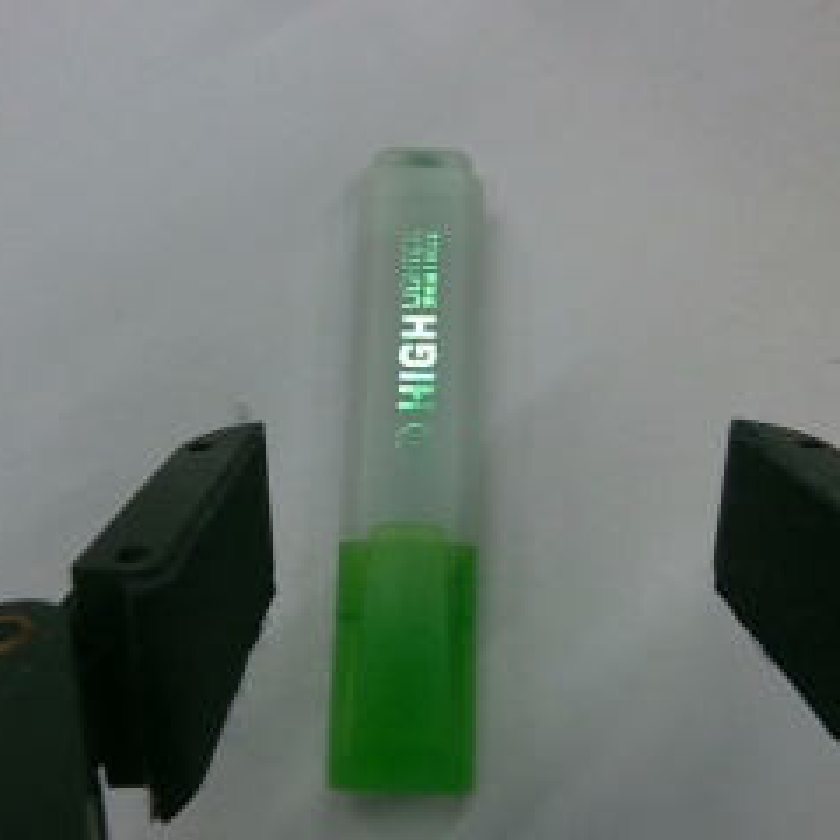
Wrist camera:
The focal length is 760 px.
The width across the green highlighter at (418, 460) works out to 1.0 inches.
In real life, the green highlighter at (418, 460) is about 4.7 inches long.
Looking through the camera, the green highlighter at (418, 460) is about 5.6 inches away.
